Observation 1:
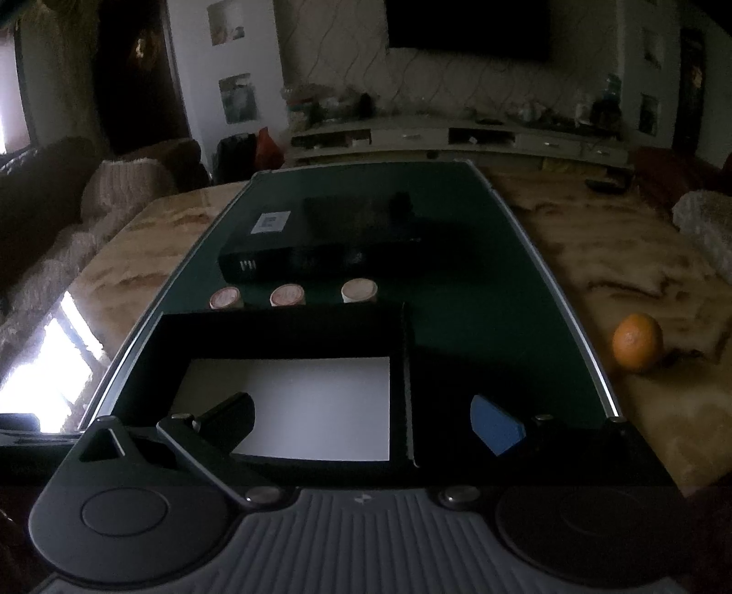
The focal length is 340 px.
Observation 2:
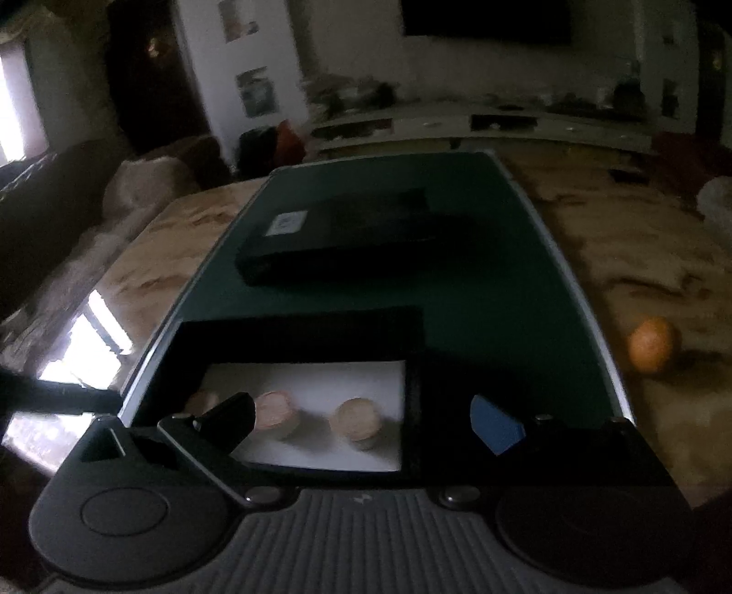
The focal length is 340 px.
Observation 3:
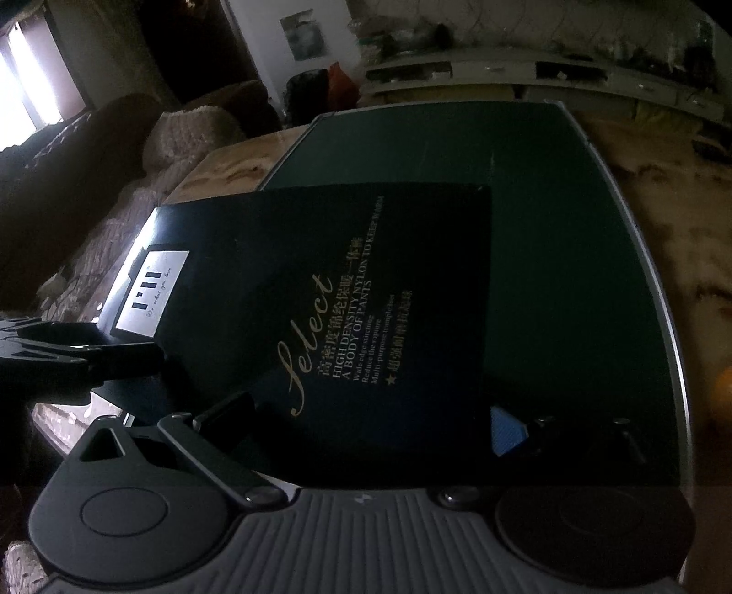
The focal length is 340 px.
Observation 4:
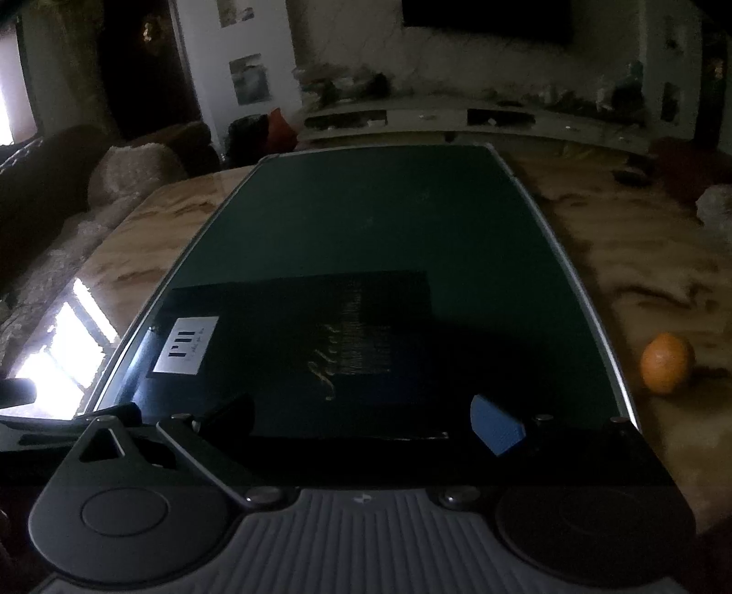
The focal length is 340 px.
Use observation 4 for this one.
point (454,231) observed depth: 0.44 m
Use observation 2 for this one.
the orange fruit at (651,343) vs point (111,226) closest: the orange fruit at (651,343)
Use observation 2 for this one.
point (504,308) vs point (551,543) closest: point (551,543)
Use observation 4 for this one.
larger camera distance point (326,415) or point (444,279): point (444,279)
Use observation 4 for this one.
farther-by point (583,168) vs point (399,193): 0.08 m
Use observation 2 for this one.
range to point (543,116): 1.53 m
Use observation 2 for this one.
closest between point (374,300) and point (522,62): point (374,300)
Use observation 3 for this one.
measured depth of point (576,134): 0.43 m
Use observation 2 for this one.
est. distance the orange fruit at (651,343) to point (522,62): 2.13 m
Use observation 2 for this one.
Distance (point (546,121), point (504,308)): 1.86 m
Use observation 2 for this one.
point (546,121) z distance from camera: 1.54 m
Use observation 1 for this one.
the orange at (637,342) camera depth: 0.27 m
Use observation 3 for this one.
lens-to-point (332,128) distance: 0.64 m
